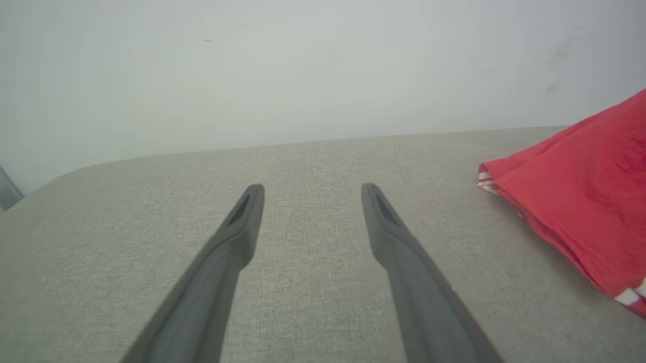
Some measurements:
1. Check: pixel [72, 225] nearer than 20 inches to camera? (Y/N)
Y
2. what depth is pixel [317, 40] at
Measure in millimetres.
I'd estimate 521 millimetres.
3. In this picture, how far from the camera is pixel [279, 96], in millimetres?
It's roughly 573 millimetres from the lens.
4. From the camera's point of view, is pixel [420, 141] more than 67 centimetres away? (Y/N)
N
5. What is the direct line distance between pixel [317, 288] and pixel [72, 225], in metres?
approx 0.297 metres
